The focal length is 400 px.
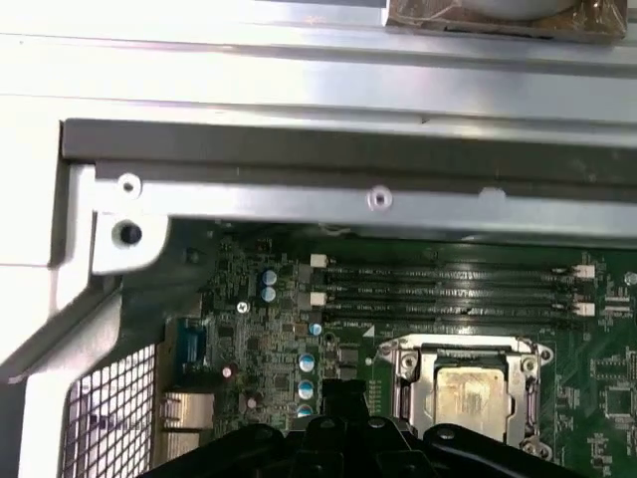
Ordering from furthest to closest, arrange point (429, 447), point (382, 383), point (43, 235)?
point (382, 383) → point (429, 447) → point (43, 235)

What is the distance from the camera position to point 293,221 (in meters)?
0.08

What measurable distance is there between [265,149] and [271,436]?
0.07 meters

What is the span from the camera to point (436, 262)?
0.745 feet

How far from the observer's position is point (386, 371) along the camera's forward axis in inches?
8.80

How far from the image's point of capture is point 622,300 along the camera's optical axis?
9.10 inches

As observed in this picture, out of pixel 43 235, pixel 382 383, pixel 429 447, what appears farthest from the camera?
pixel 382 383

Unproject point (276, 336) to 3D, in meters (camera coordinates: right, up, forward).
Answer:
(-0.022, -0.052, 0.223)

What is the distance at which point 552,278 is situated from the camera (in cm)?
22.7

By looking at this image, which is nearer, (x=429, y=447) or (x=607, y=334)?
(x=429, y=447)

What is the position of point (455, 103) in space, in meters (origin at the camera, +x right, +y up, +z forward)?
(0.092, 0.093, 0.260)

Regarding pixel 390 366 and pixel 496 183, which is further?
pixel 390 366

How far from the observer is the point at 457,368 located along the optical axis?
0.717 feet

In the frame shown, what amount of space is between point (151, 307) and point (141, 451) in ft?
0.30

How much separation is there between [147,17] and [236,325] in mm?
206

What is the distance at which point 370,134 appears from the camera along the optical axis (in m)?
0.08

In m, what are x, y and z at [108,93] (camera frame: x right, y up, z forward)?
(-0.133, 0.096, 0.251)

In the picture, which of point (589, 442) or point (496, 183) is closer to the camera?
point (496, 183)

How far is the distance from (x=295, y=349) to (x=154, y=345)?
75 millimetres

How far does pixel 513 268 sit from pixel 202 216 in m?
0.20

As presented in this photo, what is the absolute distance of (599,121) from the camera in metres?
0.26

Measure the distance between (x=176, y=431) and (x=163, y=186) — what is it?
6.26 inches

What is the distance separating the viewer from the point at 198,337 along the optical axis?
21.8cm
